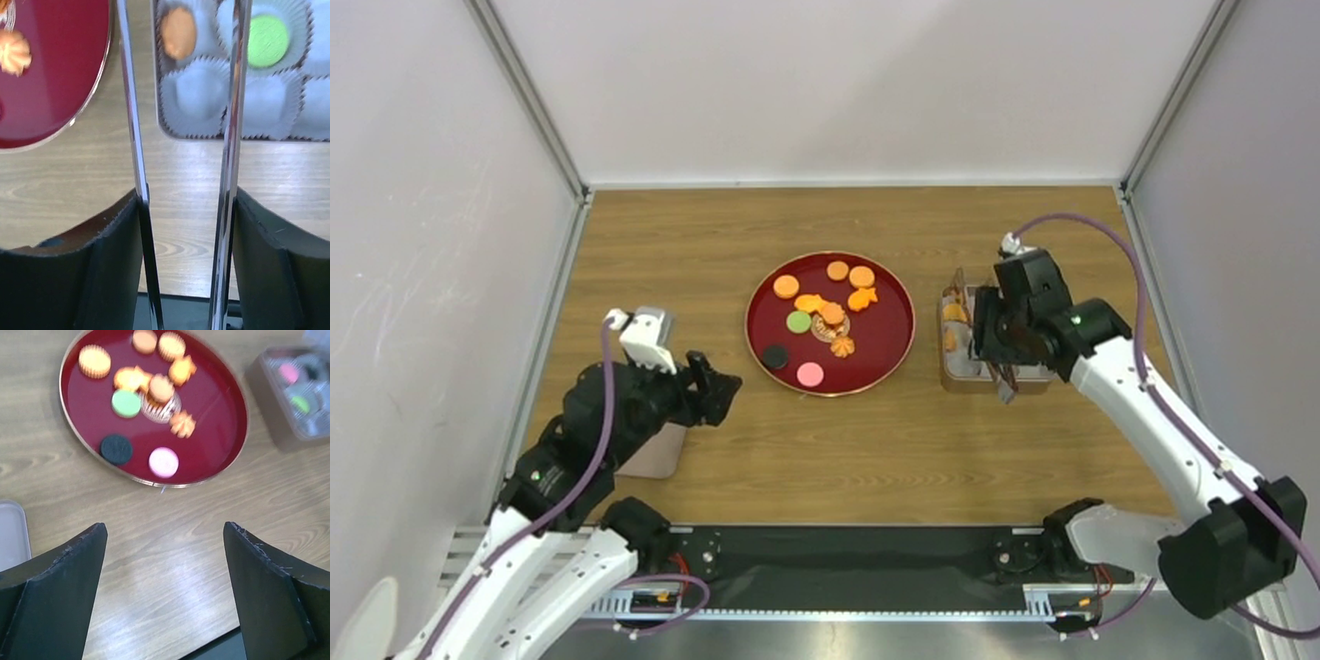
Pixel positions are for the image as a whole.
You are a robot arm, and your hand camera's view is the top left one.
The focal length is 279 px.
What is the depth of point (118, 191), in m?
0.340
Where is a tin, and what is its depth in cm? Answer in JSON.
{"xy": [268, 137], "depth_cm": 25.6}
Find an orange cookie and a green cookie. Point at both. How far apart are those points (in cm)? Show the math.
Orange cookie: at (178, 32), depth ≈ 24.5 cm
Green cookie: at (268, 40), depth ≈ 24.8 cm
Difference across the image ≈ 8.1 cm
Depth difference = 24.8 - 24.5 = 0.3 cm
Distance = √(difference across the image² + depth difference²) = √(8.1² + 0.3²) = 8.1 cm
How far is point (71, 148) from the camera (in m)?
0.332
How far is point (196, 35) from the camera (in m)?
0.258
